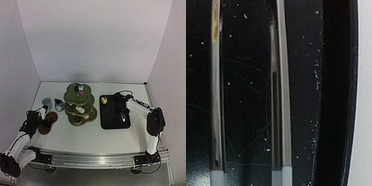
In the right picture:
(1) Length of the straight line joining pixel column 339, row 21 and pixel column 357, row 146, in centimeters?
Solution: 9.5 cm
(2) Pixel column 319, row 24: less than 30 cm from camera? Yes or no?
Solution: Yes
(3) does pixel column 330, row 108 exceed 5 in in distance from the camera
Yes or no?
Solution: Yes
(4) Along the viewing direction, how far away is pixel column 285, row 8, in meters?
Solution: 0.160 m
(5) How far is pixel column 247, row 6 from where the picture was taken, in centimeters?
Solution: 15.4 cm
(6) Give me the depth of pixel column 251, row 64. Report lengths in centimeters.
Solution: 15.6 cm
